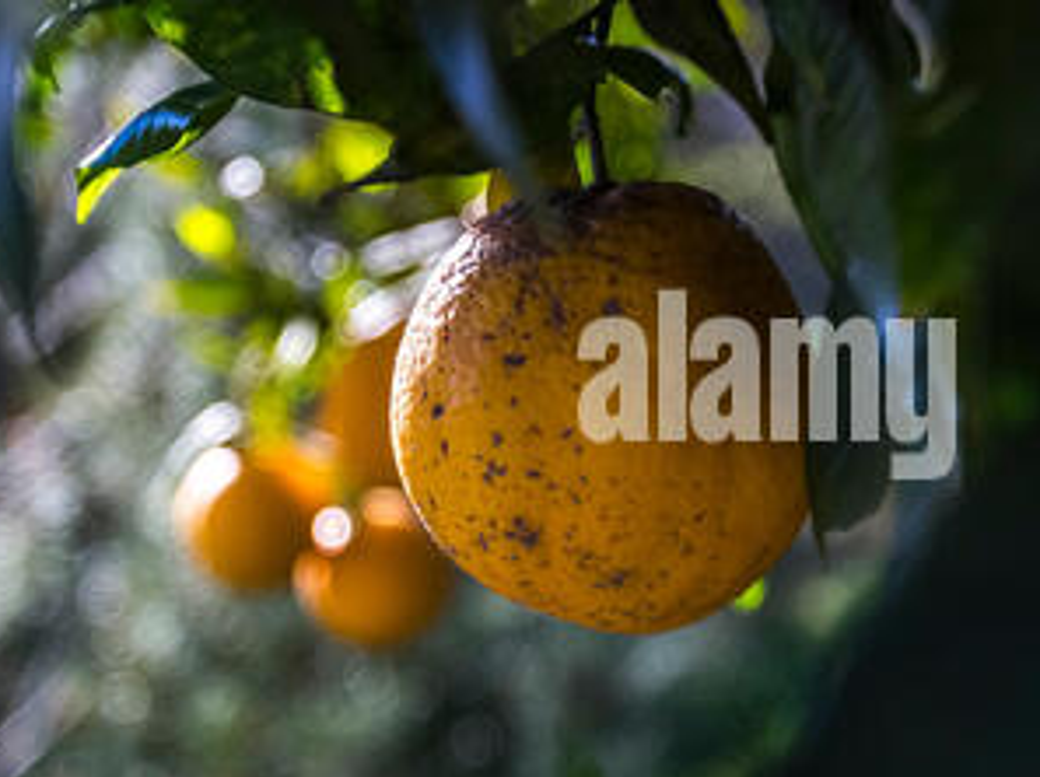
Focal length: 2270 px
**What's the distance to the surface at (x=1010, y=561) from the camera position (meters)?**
0.547m

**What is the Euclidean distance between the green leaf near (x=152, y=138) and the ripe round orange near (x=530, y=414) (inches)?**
3.2in

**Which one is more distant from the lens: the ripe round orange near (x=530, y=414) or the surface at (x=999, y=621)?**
The surface at (x=999, y=621)

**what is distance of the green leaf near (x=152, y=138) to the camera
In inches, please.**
15.5in

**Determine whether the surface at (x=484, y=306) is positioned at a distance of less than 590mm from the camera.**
Yep

